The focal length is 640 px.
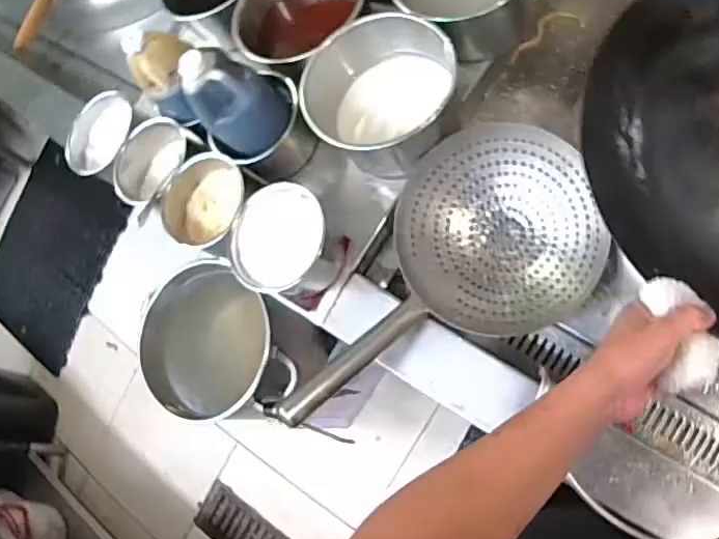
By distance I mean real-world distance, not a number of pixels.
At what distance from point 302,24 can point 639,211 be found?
0.523m

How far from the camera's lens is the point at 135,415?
183.6 centimetres

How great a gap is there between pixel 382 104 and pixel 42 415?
1634 millimetres

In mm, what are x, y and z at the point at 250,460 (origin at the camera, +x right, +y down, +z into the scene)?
(-308, 507, 1668)

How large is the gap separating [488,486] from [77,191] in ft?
6.549

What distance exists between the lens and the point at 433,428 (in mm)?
1541

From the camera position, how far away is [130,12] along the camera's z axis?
113.8cm

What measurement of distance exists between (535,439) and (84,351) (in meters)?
1.844

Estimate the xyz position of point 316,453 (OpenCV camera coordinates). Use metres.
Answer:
(-0.119, 0.466, 1.594)

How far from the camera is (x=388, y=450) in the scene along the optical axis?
152.8cm

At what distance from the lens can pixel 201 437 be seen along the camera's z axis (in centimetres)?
172.2

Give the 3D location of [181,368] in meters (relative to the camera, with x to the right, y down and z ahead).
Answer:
(-0.312, 0.164, 1.069)

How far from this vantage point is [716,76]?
0.608 meters

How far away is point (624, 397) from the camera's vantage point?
454 millimetres

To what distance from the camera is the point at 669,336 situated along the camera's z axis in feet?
1.522

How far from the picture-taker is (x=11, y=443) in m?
1.646
